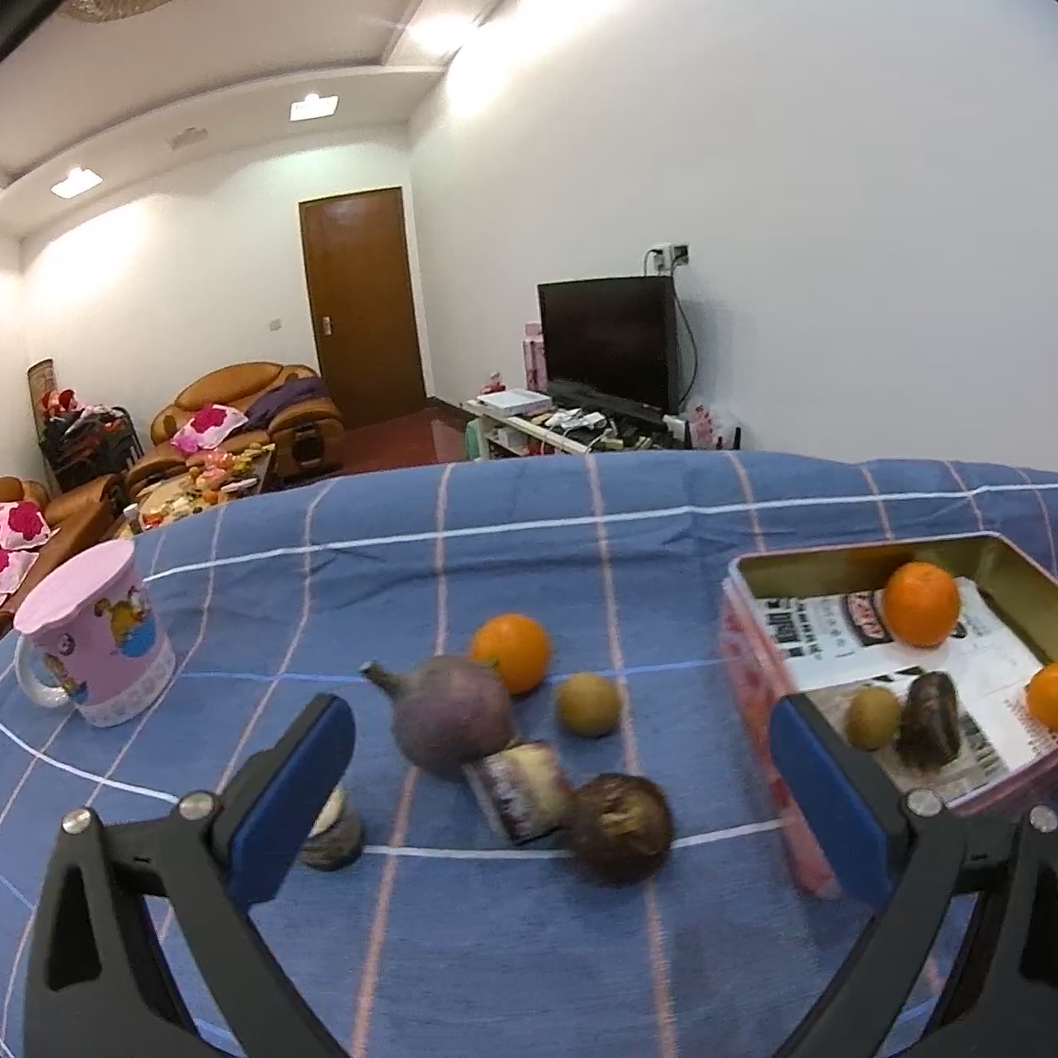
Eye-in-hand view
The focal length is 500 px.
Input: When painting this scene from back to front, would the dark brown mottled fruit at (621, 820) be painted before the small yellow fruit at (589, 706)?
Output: No
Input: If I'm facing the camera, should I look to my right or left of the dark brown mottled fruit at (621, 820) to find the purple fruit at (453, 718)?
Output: Right
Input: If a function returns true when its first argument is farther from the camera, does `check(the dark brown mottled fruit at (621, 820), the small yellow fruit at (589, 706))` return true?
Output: No
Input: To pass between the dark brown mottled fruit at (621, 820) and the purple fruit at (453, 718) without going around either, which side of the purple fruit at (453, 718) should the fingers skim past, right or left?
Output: Right
